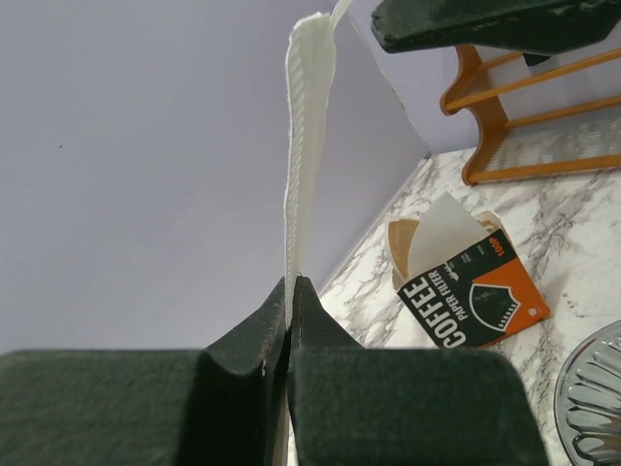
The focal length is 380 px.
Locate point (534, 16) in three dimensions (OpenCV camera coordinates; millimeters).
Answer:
(64, -64, 108)

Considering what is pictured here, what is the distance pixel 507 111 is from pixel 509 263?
499 millimetres

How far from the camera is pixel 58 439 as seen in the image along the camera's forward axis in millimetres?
29

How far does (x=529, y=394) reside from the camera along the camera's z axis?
392 millimetres

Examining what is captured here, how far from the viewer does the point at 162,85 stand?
24.22 inches

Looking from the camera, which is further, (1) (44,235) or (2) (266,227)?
(2) (266,227)

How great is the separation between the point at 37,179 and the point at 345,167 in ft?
1.846

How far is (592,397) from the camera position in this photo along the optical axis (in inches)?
7.32

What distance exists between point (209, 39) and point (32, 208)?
0.392m

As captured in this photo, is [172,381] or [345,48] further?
[345,48]

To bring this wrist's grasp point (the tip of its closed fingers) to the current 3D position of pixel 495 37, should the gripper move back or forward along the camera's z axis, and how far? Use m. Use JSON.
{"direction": "back", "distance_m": 0.039}

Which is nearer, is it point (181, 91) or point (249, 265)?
point (181, 91)

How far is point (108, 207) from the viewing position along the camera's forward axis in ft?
1.899

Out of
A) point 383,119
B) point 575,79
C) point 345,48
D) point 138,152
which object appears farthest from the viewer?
point 383,119

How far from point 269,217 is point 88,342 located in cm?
36.3

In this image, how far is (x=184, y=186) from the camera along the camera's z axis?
644mm

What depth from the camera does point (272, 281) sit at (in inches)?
29.43

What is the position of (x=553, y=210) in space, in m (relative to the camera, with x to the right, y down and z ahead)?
(0.358, -0.041, 0.562)

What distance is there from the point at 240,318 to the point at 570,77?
0.732 meters

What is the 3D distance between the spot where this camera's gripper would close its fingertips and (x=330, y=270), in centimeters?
68.2

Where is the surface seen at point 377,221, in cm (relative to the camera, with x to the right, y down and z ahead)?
(14.6, -3.6, 86.9)

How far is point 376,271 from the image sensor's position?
0.727 metres

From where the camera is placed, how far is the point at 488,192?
69.3 cm

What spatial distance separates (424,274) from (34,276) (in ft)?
1.732

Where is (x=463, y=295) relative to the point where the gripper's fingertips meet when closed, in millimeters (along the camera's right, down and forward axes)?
(178, 48, 285)

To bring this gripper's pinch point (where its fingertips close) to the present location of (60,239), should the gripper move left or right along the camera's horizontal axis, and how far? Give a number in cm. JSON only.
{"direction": "left", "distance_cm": 36.0}

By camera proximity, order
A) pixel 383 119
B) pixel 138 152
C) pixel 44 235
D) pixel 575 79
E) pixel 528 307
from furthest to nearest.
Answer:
pixel 383 119 > pixel 575 79 > pixel 138 152 > pixel 44 235 > pixel 528 307
